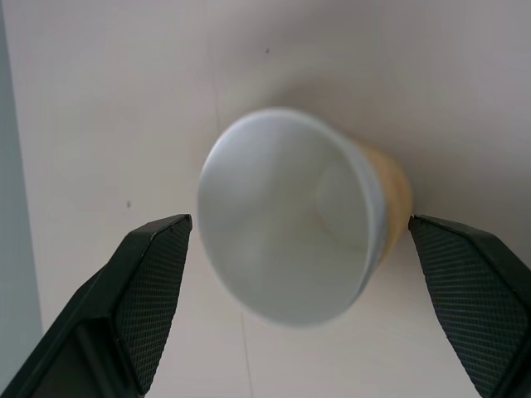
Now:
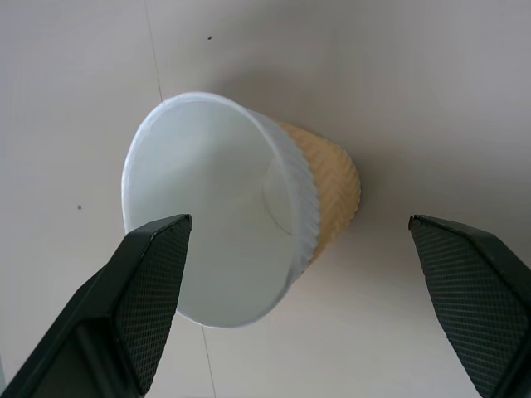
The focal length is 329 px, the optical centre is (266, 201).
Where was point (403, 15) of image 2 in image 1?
[469, 32]
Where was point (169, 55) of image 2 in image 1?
[224, 63]
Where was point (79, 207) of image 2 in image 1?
[125, 204]
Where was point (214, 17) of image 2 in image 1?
[272, 29]
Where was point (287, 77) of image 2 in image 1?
[343, 90]
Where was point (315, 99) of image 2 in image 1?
[371, 113]
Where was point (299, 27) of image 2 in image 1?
[358, 42]
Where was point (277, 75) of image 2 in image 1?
[333, 87]
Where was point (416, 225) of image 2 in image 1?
on the gripper
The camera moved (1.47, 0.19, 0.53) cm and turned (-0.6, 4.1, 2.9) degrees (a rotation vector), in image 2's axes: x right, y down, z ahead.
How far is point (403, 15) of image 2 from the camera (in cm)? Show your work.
Same point in image 1: (469, 32)
Lens distortion: small
Without the rotation = (469, 32) rotated by (0.6, -4.1, -2.9) degrees = (430, 25)
Shift in x = 430 - 403 = 27 px
Pixels from centre = 430 - 266 = 164 px
Depth = (focal length * move right - pixels from centre * move ahead) / shift = (329 * 1.47 - 164 * 0.53) / 27 = (483.63 - 86.92) / 27 = 396.71 / 27 = 14.7 cm
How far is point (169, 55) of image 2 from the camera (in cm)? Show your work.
Same point in image 1: (224, 63)
Lens distortion: small
Without the rotation = (224, 63) rotated by (0.6, -4.1, -2.9) degrees = (192, 60)
Shift in x = 192 - 169 = 23 px
Pixels from centre = 192 - 266 = -74 px
Depth = (focal length * move right - pixels from centre * move ahead) / shift = (329 * 1.47 - (-74) * 0.53) / 23 = (483.63 - (-39.22)) / 23 = 522.85 / 23 = 22.7 cm
